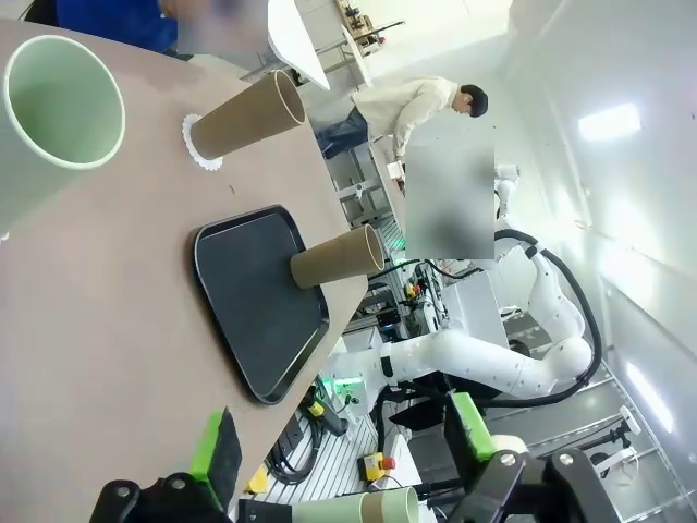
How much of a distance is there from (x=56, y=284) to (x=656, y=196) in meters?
3.476

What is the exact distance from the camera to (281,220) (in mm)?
738

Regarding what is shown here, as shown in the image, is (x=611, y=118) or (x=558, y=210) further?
(x=558, y=210)

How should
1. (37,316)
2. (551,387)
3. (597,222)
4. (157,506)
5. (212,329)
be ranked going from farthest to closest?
(597,222) > (551,387) > (212,329) > (37,316) > (157,506)

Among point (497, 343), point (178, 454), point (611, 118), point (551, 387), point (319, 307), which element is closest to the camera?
point (178, 454)

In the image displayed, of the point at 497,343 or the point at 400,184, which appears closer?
the point at 497,343

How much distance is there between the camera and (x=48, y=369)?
0.797 feet

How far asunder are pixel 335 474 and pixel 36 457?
839mm

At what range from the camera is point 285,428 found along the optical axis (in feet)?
2.502

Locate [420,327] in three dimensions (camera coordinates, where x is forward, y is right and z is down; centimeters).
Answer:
(271.7, 51.7, 43.8)

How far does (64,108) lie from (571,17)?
150.36 inches

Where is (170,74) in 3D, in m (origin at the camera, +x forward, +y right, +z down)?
(0.510, -0.268, -0.288)

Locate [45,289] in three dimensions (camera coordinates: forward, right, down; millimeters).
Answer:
(261, -252, 20)

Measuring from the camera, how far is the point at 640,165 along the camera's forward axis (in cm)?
249.4

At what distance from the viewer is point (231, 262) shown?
1.787 ft

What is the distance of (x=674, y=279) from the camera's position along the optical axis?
2.405 meters

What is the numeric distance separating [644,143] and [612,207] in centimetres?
95.3

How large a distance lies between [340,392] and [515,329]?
15.686ft

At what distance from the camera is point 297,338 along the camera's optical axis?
665 mm

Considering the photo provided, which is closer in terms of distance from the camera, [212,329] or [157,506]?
[157,506]

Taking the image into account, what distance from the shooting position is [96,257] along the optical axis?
324 mm

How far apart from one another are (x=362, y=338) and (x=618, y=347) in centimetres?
328.7

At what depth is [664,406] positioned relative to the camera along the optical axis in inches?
103.88
